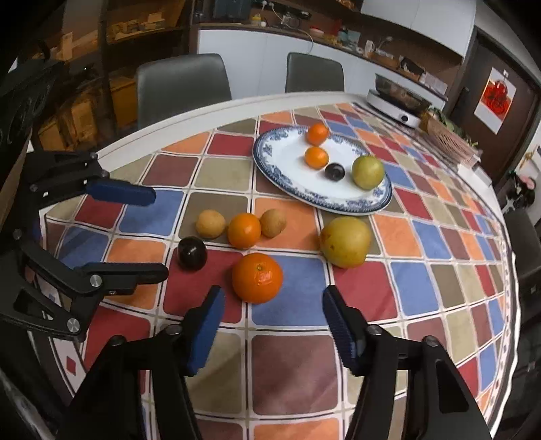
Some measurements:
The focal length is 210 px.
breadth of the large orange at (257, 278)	4.0 cm
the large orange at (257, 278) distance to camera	14.8 cm
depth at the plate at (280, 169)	26.8 cm
